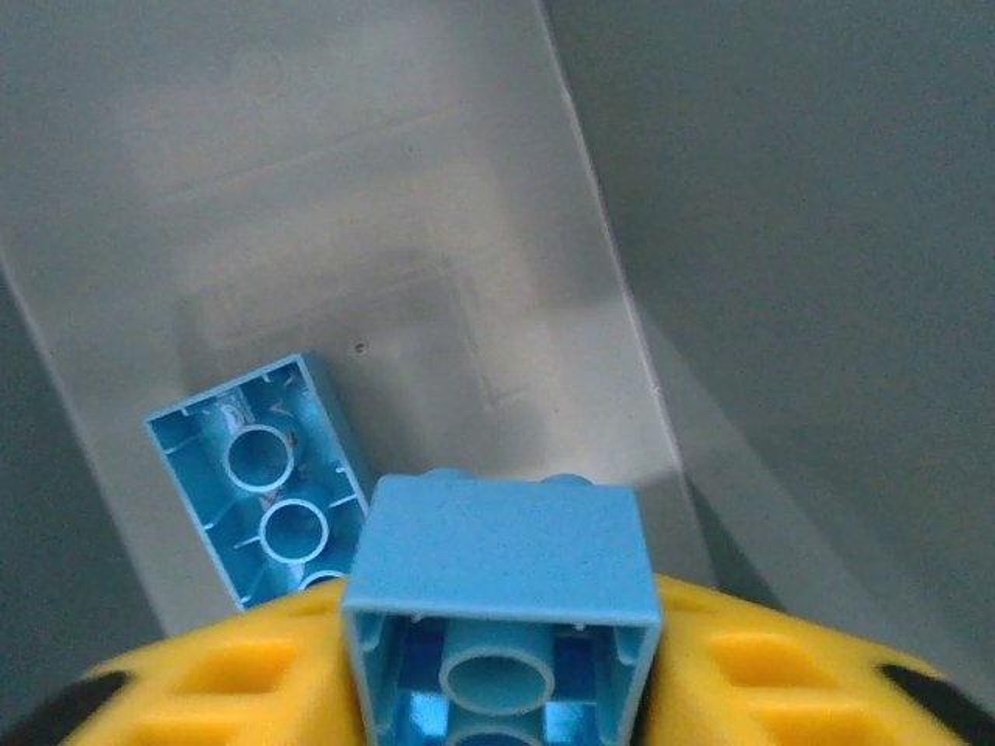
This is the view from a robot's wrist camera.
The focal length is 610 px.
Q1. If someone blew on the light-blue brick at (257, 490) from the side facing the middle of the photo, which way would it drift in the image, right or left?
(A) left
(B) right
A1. A

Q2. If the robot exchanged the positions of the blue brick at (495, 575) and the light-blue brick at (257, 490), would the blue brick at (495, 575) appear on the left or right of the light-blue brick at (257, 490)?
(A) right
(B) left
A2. B

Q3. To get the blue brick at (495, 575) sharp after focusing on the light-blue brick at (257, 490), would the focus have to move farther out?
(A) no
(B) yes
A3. A

